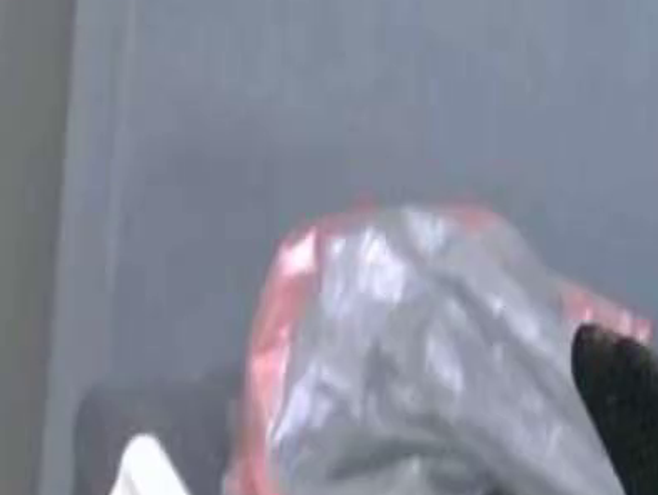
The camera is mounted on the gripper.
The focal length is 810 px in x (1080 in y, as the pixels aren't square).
Measured in 3D, the distance from the spot at pixel (199, 358) to the crumpled plastic bag at (413, 352) is 0.220 m.
Judging by eye, the crumpled plastic bag at (413, 352) is 0.387 m from the camera.
Between the spot at pixel (271, 94) and the spot at pixel (420, 432), the one that lies farther from the camera is the spot at pixel (271, 94).
Relative to the camera, the spot at pixel (199, 358) is deeper than the spot at pixel (254, 457) by 0.214 m.
Seen from the camera, the spot at pixel (445, 447) lies at a depth of 0.373 m.
